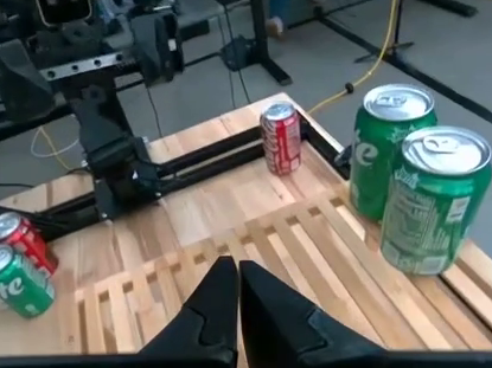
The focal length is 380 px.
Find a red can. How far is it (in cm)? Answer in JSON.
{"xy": [13, 231], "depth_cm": 58.1}
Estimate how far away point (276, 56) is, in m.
2.816
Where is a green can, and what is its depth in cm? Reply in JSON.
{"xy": [395, 113], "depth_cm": 31.0}
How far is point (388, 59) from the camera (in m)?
2.443
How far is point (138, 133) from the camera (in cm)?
251.7
